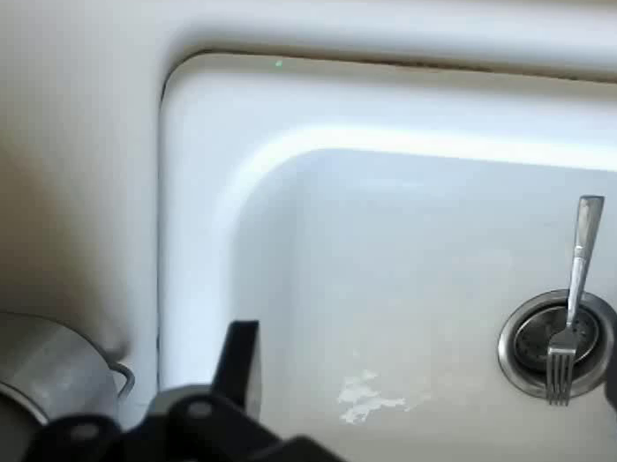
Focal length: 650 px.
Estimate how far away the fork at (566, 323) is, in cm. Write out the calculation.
True size ~ 19.7 cm
Opposite edges: (553, 403), (589, 196)
Size in the image = sqrt((589 - 553)**2 + (403 - 196)**2) = 210 px
Depth = focal length * true size / size in the image = 650 * 19.7 / 210 = 61.0 cm
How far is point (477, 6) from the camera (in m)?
0.33
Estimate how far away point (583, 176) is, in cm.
53.5
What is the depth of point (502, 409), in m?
0.61
